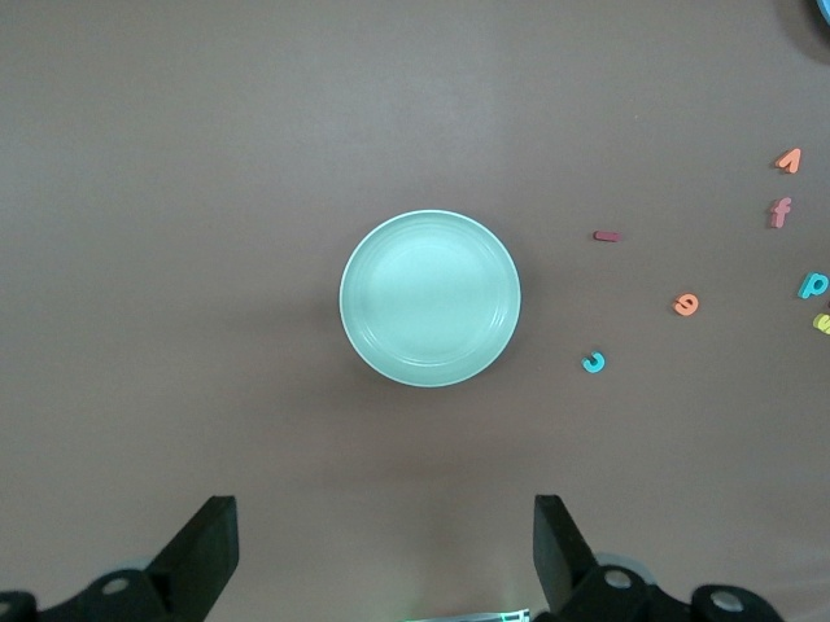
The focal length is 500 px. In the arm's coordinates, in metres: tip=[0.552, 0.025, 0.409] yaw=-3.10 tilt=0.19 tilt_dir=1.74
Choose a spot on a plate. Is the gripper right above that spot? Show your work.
Plate: at (431, 292)
Spot straight below the gripper: (399, 272)
Error right in the image ≈ 0.035 m
Error up in the image ≈ -0.023 m
Image right, in the arm's axes = (cos(yaw), sin(yaw)) = (cos(-3.10), sin(-3.10)) = (-0.999, -0.042)
Image up, in the arm's axes = (-sin(yaw), cos(yaw)) = (0.042, -0.999)
Move = error right × image right + error up × image up = 0.035 × (-0.999, -0.042) + (-0.023) × (0.042, -0.999) = (-0.036, 0.022) m
Goal = tip + move = (0.552, 0.025) + (-0.036, 0.022) = (0.516, 0.047) m
Distance to move = √((-0.036)² + 0.022²) = 0.042 m
Lined up (within 0.02 m)? 0.042 ≥ 0.02, so no
